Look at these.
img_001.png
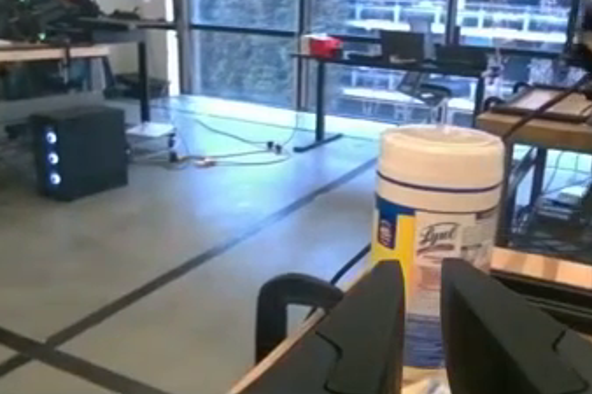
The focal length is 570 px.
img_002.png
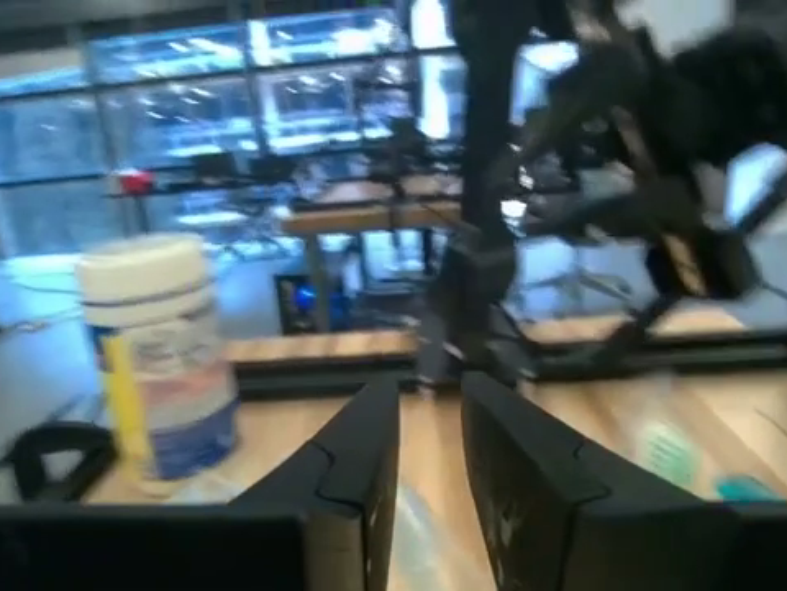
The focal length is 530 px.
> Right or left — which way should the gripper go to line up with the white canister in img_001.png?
right
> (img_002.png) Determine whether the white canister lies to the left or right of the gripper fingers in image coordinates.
left
